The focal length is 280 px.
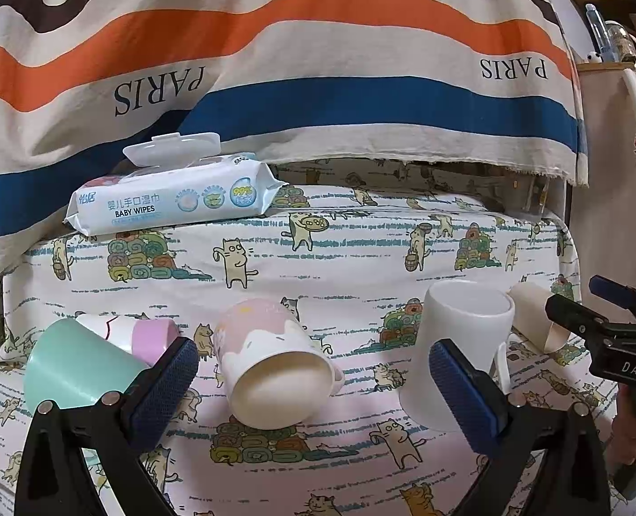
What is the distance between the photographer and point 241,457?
15.9cm

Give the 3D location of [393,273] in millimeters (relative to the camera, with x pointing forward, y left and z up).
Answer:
(300, -84, -17)

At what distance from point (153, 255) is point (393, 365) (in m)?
0.272

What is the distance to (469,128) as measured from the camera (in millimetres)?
322

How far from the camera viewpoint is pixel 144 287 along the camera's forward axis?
9.37 inches

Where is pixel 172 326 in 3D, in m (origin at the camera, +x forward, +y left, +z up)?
(0.229, 0.138, -0.065)

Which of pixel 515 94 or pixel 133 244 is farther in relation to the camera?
pixel 515 94

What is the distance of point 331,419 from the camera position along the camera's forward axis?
0.203 m

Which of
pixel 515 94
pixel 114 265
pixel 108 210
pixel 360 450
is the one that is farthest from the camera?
pixel 515 94

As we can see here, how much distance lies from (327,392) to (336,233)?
0.149 meters

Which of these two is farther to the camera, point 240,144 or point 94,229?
point 240,144

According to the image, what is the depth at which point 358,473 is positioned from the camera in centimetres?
15.0

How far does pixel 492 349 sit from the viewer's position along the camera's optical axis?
159mm

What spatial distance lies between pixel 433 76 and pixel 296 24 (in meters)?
0.181

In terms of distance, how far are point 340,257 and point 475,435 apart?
0.740 feet

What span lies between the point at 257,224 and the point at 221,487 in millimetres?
223

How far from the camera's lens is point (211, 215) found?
23.2 centimetres

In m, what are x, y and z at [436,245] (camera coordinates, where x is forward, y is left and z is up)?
(0.306, -0.141, 0.014)

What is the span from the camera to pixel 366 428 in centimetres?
19.3

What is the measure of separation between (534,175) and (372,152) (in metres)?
0.276

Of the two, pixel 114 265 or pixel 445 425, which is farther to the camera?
pixel 114 265

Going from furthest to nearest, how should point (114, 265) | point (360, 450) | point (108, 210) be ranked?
point (114, 265) > point (108, 210) > point (360, 450)

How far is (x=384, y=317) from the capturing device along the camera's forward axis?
320 mm
